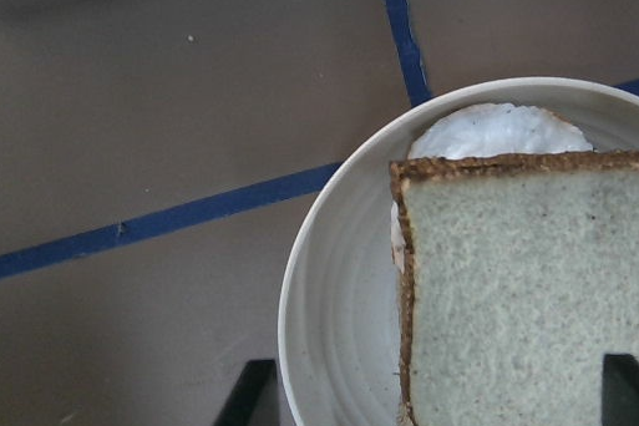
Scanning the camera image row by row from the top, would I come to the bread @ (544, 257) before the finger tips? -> Yes.
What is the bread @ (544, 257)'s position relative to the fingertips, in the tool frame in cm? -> That's 4 cm to the right, 2 cm up and 5 cm forward.
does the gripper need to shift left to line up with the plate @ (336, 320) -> yes
